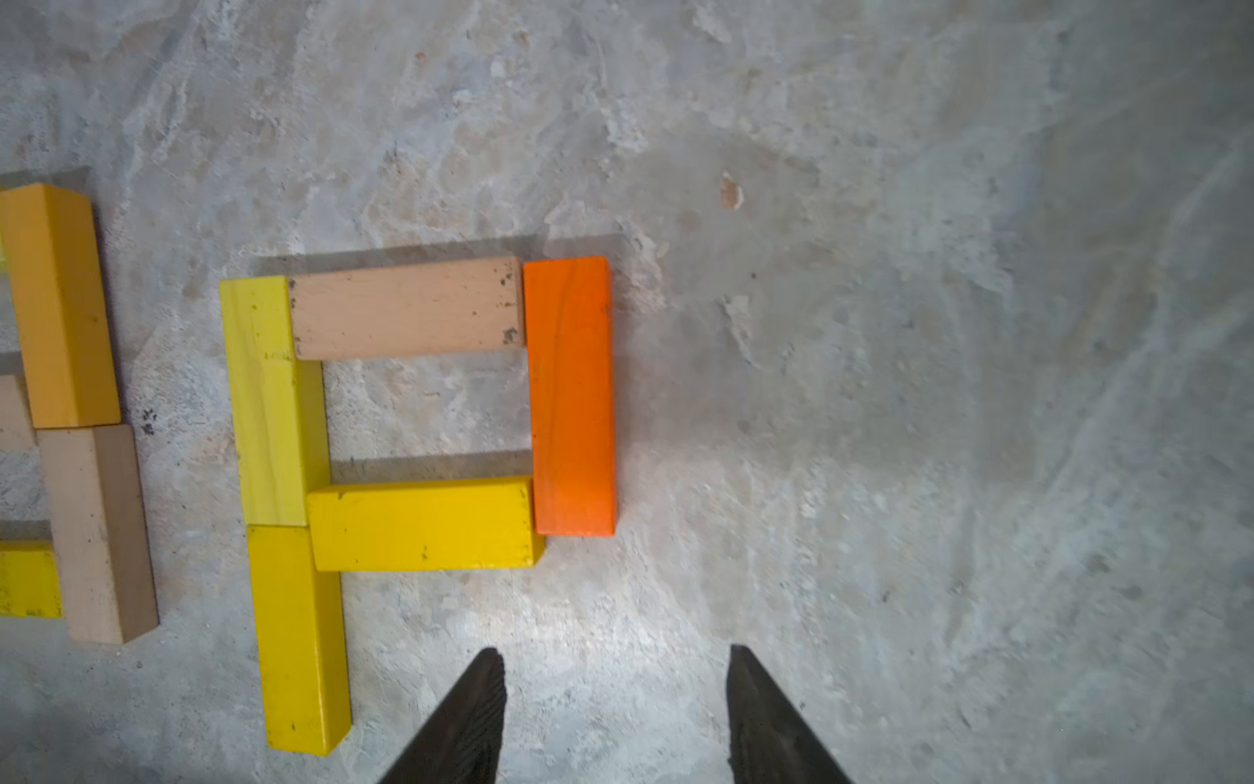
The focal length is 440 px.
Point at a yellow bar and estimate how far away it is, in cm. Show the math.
Position in the image: (407, 526)
Edge pixels: (424, 483), (428, 569)
Size in the image = √((428 - 424)² + (569 - 483)²) = 86 px
Physical size ≈ 3.1 cm
Distance from the camera = focal length × physical size / size in the image = 440 × 3.1 / 86 = 15.9 cm
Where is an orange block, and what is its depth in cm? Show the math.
Position in the image: (568, 311)
Edge pixels: (531, 398), (612, 396)
Size in the image = √((612 - 531)² + (398 - 396)²) = 81 px
Physical size ≈ 2.9 cm
Distance from the camera = focal length × physical size / size in the image = 440 × 2.9 / 81 = 15.8 cm
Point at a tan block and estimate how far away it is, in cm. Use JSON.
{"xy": [446, 306], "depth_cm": 15.8}
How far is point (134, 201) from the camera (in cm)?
19.3
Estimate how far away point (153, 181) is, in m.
0.191
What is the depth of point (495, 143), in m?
0.168
